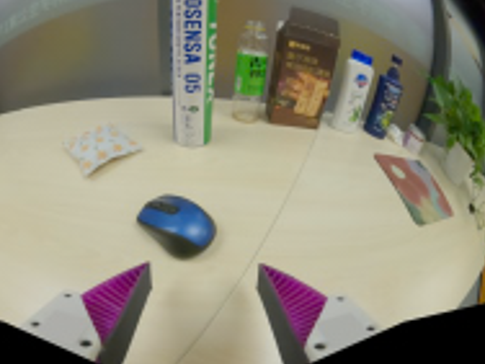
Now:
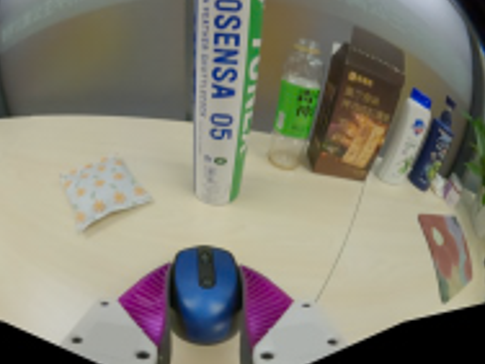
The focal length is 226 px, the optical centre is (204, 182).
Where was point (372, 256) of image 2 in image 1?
[328, 178]
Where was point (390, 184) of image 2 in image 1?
[345, 132]
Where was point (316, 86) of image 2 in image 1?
[263, 54]
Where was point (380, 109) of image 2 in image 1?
[320, 67]
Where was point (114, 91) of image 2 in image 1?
[97, 79]
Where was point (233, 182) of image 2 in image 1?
[204, 126]
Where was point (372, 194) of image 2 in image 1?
[325, 139]
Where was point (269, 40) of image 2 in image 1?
[225, 23]
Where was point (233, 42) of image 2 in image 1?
[197, 26]
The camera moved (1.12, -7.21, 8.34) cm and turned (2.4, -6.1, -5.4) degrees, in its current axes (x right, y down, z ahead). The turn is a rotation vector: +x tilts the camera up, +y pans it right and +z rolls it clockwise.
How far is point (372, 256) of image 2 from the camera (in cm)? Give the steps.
Same point in image 1: (328, 178)
Lens distortion: too large to triangulate
Depth: about 22.6 cm
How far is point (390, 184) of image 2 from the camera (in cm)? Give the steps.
Same point in image 1: (345, 132)
Lens distortion: too large to triangulate
Depth: about 33.9 cm
